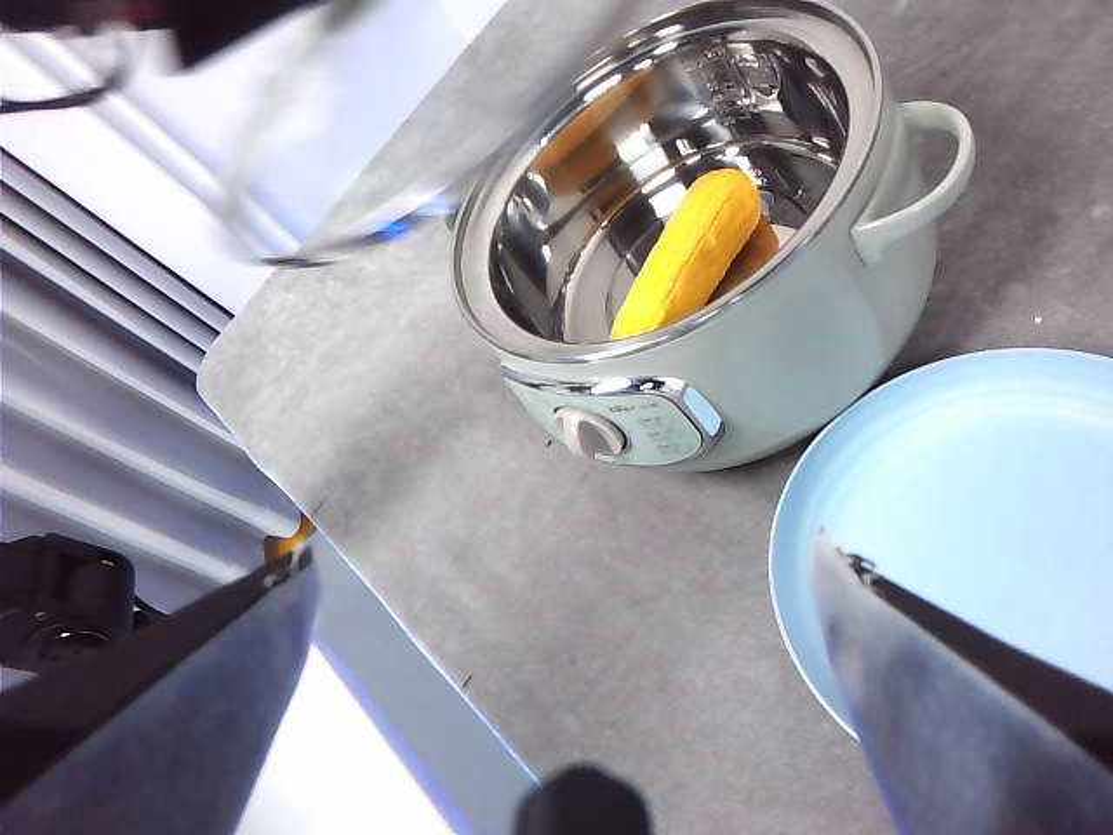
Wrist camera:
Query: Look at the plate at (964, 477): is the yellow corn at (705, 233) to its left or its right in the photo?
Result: left
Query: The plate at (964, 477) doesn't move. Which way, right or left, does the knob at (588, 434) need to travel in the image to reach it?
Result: right
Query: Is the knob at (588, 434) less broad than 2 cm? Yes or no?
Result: no
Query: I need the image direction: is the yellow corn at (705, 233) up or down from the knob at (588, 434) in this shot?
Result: up
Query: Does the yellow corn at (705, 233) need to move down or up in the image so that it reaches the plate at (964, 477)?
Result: down
